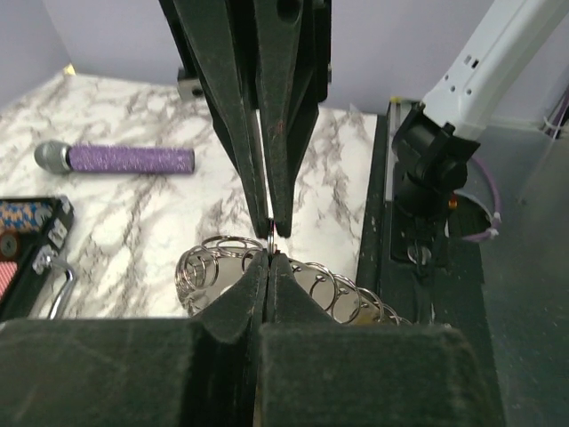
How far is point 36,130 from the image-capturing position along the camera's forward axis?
627 millimetres

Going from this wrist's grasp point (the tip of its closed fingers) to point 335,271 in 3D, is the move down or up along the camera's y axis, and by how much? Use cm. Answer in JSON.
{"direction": "down", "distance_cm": 4.8}

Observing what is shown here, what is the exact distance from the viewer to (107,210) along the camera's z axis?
0.50 metres

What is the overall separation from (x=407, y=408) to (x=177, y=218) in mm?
487

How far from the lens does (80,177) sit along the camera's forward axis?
1.777 ft

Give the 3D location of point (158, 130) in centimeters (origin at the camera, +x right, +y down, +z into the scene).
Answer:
(-23.4, -15.9, 63.2)

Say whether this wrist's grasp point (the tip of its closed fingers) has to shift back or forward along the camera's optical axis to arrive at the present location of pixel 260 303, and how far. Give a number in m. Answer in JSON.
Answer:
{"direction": "back", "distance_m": 0.058}

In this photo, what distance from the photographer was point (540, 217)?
1.630 feet

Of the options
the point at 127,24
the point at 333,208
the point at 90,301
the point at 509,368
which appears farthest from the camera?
the point at 127,24

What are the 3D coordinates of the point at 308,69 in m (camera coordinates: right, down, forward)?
(0.008, -0.056, 0.132)

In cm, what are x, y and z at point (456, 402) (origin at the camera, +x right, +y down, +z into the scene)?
(1.4, 1.6, 2.9)

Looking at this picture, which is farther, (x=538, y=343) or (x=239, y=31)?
(x=538, y=343)

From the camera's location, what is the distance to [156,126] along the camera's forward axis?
640 millimetres

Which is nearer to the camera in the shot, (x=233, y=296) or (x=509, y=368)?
(x=233, y=296)

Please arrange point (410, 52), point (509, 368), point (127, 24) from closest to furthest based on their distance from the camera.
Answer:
point (509, 368) < point (410, 52) < point (127, 24)

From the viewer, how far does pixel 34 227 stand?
0.43 meters

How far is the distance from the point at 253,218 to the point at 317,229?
34.6cm

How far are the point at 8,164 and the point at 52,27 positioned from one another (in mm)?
384

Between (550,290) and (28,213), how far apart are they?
0.65 m

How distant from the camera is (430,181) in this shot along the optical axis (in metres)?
0.41

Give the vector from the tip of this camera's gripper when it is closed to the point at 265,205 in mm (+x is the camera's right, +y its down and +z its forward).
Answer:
(-2, -24, -12)

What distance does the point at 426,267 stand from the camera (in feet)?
1.41

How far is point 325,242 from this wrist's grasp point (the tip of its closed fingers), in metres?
0.32

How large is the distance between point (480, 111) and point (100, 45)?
2.589 ft

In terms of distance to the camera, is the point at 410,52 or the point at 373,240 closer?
the point at 373,240

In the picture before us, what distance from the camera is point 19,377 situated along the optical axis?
31mm

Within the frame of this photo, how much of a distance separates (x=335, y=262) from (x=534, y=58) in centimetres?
50.4
